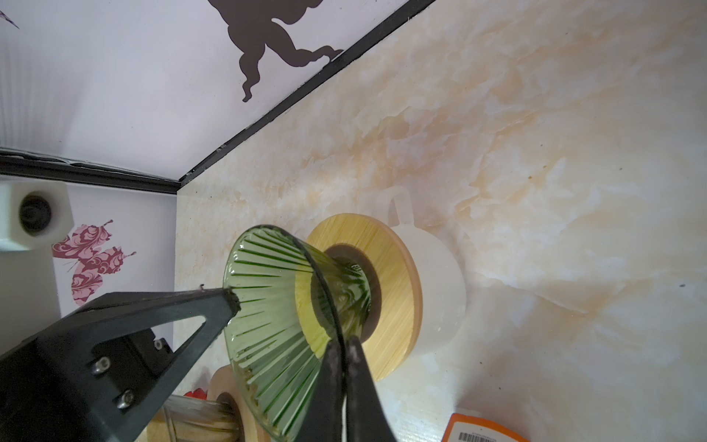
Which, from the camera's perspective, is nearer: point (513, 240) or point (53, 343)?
point (53, 343)

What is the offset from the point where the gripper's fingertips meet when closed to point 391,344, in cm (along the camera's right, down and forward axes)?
(2.8, 2.0, 4.5)

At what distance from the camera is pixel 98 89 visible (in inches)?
15.45

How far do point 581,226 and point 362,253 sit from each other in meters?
0.147

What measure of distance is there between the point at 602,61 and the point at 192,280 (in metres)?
0.715

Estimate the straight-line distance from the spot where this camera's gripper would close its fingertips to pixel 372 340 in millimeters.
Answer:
60

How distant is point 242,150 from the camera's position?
1.541ft

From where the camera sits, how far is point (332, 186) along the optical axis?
0.312 m

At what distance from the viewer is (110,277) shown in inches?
24.08

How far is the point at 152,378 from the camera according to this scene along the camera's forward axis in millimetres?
138

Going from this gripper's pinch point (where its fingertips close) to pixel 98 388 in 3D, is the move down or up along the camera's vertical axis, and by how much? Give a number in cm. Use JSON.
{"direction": "down", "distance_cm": 3.1}

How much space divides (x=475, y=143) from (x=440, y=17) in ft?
0.411

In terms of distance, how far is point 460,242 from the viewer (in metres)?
0.211

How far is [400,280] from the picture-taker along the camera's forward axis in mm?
139

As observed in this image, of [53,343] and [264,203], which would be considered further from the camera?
[264,203]

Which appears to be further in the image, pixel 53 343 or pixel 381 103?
pixel 381 103

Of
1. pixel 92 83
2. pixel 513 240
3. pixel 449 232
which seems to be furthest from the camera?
pixel 92 83

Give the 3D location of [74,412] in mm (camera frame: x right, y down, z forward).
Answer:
(-125, 89, 116)

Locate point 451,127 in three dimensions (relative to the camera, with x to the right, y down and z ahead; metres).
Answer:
(0.098, -0.070, 0.224)

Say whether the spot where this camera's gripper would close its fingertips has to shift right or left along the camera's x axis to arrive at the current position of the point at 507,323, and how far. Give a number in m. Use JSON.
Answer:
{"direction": "right", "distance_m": 0.125}

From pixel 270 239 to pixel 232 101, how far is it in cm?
39.2

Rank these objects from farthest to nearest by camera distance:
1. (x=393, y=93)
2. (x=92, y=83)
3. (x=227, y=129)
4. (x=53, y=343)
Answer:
(x=227, y=129), (x=92, y=83), (x=393, y=93), (x=53, y=343)

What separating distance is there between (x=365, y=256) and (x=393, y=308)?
3.3cm

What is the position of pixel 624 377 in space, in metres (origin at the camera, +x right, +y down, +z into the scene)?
(0.167, 0.093, 0.147)

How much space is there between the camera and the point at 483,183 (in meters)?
0.203

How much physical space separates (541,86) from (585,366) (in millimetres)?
181

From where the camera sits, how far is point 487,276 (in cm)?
19.6
